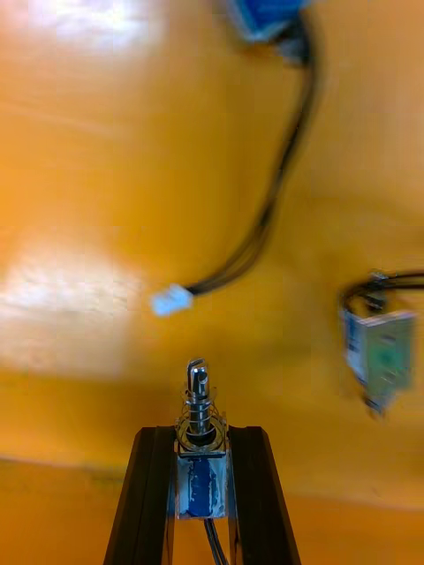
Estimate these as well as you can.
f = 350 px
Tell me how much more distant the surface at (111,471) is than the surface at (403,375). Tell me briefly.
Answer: 1.8 inches behind.
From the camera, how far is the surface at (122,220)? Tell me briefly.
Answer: 3.5 inches from the camera.
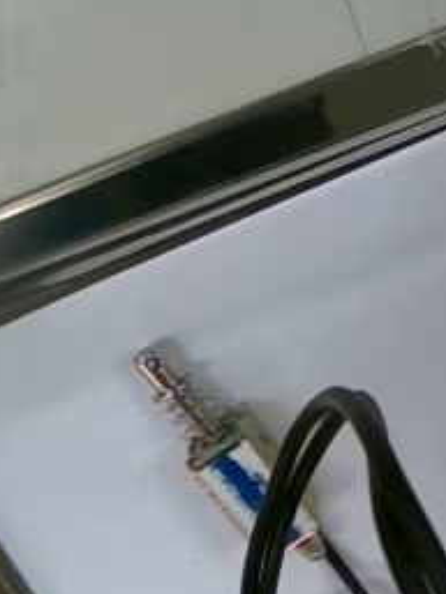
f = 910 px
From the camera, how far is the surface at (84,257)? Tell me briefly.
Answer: 7.3 inches from the camera.
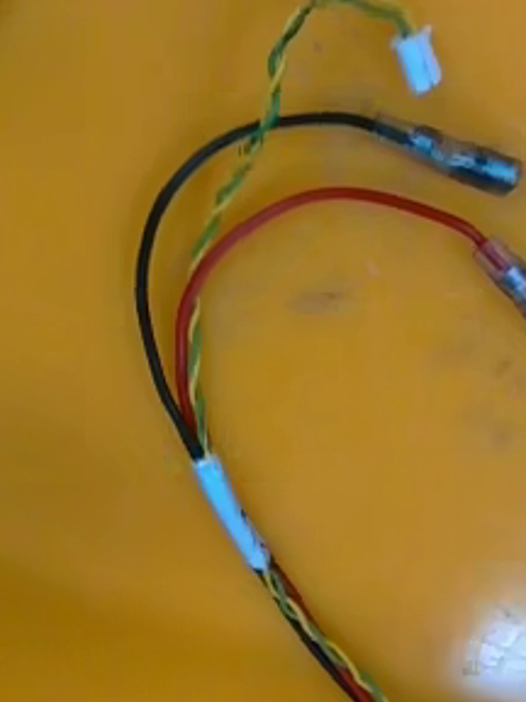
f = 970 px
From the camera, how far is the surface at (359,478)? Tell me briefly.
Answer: 6.6 inches from the camera.
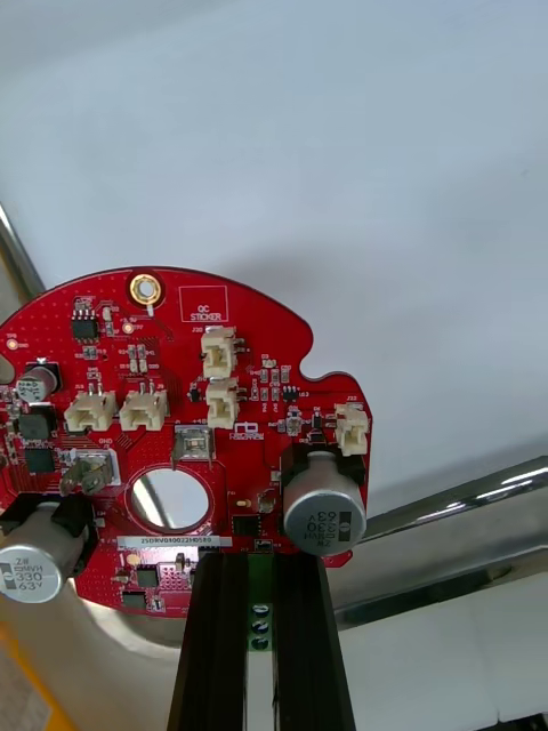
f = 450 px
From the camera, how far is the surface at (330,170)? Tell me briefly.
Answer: 5.6 inches from the camera.
